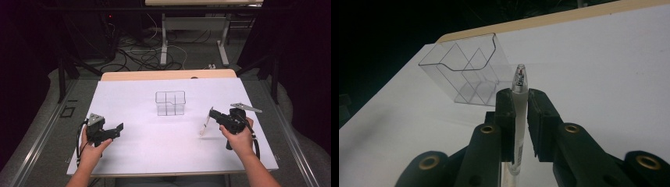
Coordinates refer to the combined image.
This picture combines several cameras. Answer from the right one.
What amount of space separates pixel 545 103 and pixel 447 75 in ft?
0.693

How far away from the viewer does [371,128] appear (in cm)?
40.3

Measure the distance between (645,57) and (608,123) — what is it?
122 mm

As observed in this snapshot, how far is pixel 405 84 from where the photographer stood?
1.605ft

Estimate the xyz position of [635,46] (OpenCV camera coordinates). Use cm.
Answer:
(20.0, -7.2, 25.8)

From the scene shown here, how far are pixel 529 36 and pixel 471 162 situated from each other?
1.251 ft

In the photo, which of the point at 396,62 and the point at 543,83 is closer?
the point at 543,83

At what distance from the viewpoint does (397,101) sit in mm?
441

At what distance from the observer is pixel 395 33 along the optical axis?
3.186ft

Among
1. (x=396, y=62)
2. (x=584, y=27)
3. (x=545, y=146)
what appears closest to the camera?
(x=545, y=146)

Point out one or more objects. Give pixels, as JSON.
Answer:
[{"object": "white pen", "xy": [517, 117]}]

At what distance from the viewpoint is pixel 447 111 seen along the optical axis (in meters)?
0.334

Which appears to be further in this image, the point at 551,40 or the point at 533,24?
the point at 533,24

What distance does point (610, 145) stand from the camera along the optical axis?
18.5cm

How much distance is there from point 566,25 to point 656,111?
24.6 cm

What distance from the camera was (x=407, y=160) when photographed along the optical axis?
11.35 inches

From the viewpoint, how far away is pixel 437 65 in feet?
0.815

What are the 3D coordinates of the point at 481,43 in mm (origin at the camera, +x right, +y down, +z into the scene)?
(-35, -77, 265)
